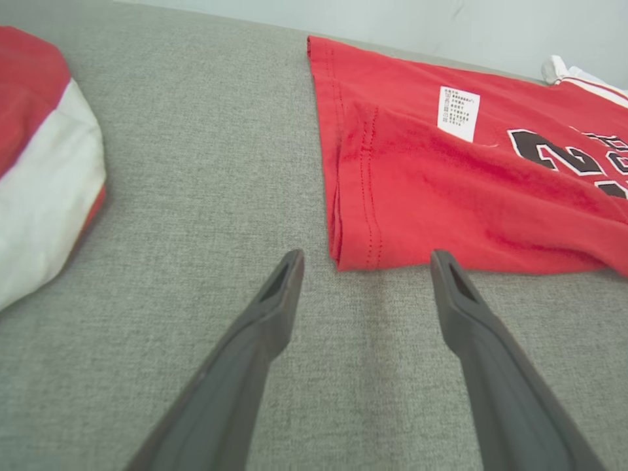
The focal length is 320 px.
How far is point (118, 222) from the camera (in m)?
0.139
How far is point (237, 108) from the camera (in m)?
0.195
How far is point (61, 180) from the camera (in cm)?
12.7
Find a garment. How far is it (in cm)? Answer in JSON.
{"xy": [505, 171], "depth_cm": 18.5}
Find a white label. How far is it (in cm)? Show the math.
Position in the image: (458, 102)
Edges: (452, 134), (461, 90)
Apparent size = sqrt((461 - 452)**2 + (134 - 90)**2) = 45 px
Actual size ~ 2.7 cm
Distance from the camera = focal length * actual size / apparent size = 320 * 2.7 / 45 = 19.2 cm
